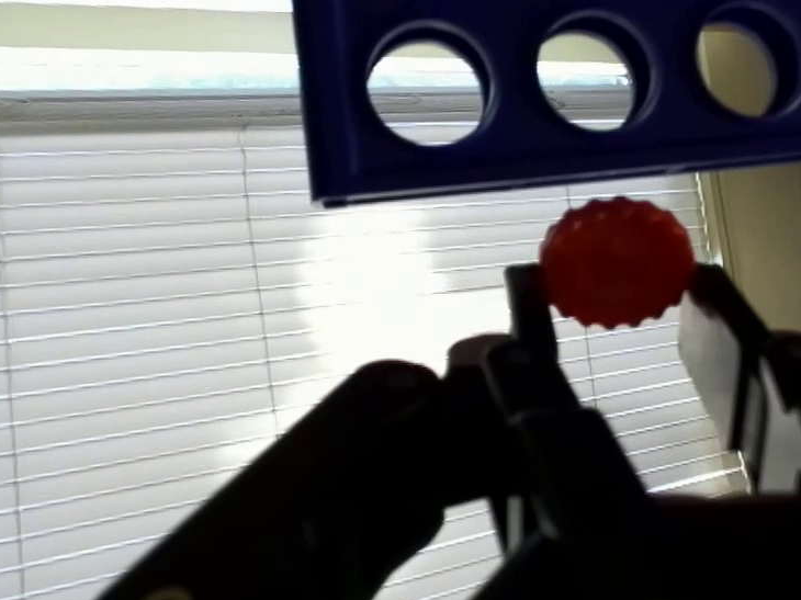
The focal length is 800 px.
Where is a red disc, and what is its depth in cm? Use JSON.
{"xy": [618, 256], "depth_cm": 15.7}
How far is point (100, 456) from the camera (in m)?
0.648
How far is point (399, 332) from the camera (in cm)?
76.7
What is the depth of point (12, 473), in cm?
62.1
